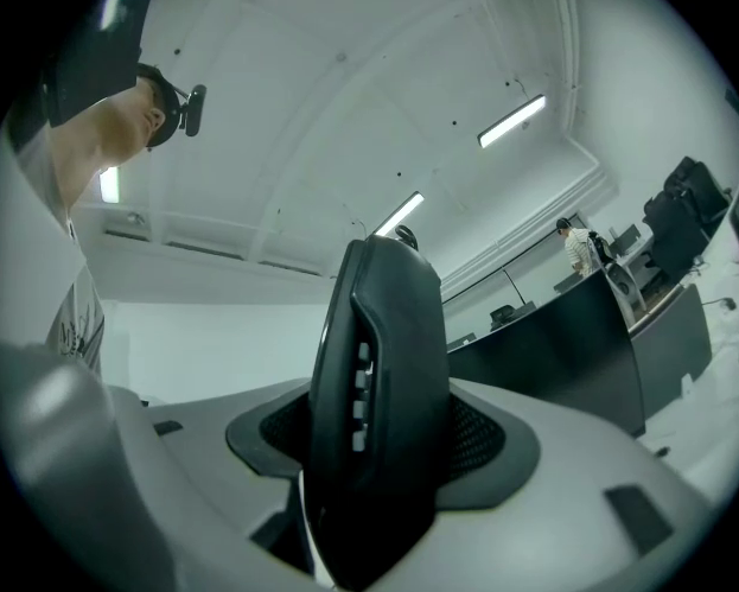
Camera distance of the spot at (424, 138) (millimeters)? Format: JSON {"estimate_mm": 1903}
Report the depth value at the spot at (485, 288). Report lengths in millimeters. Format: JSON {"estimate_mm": 3139}
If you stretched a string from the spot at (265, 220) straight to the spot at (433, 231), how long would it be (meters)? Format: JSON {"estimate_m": 3.064}
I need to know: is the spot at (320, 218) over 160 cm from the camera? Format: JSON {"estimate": true}
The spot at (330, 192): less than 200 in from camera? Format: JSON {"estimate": true}
